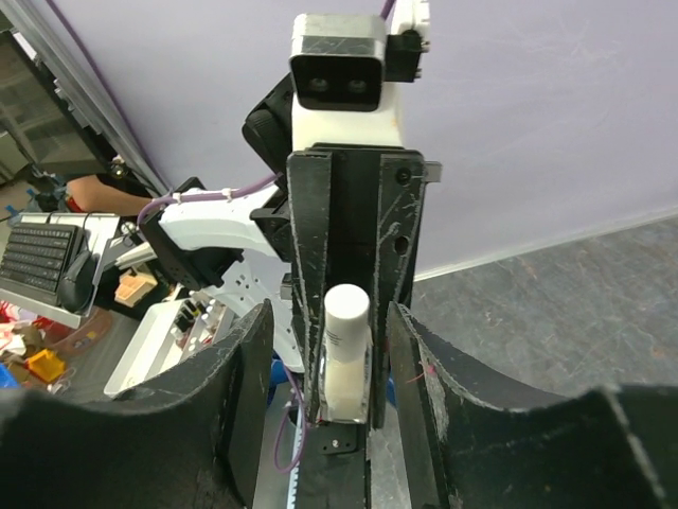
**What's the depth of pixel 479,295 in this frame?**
79.2 cm

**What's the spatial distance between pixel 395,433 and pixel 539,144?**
56.1 cm

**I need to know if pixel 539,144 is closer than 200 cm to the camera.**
yes

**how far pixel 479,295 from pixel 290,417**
42.1 cm

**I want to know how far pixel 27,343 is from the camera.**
259.9 cm

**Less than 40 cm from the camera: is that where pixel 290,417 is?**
no

